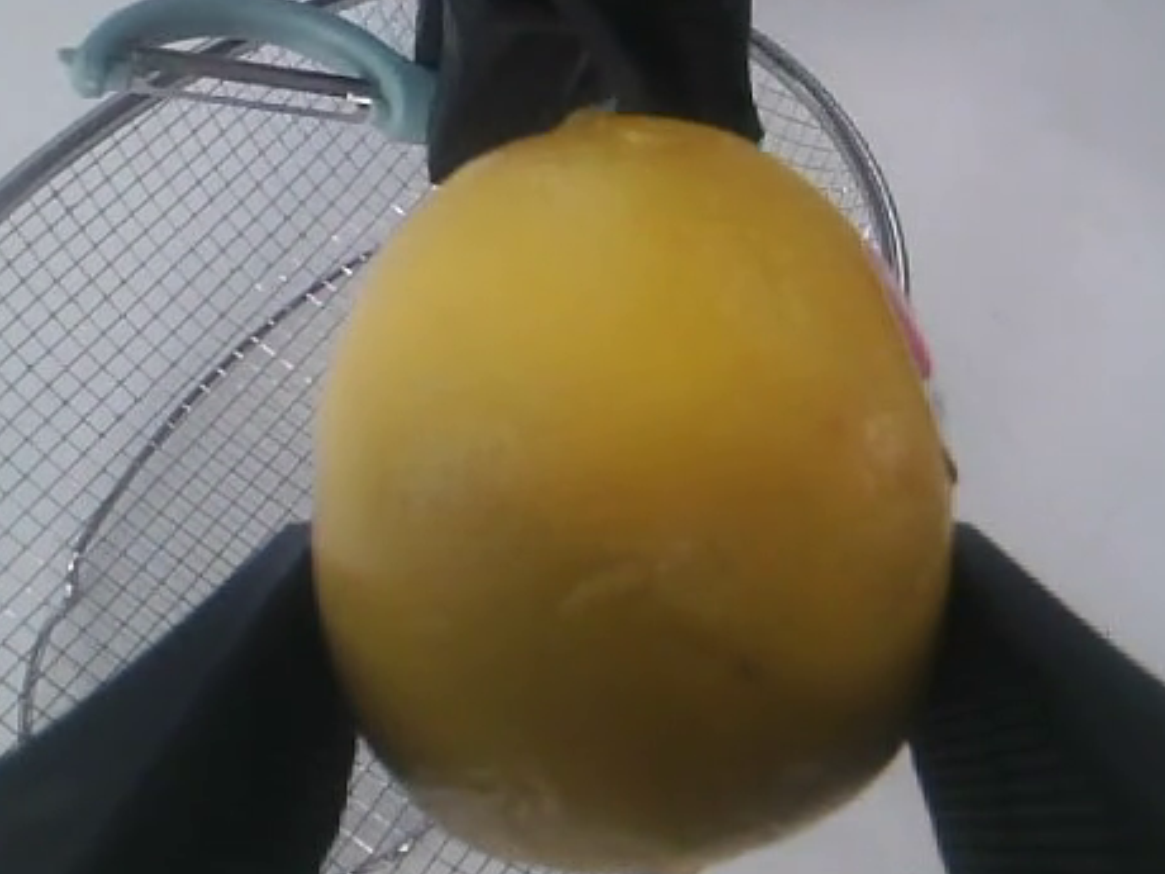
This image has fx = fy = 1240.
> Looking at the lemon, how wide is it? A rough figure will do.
5 centimeters
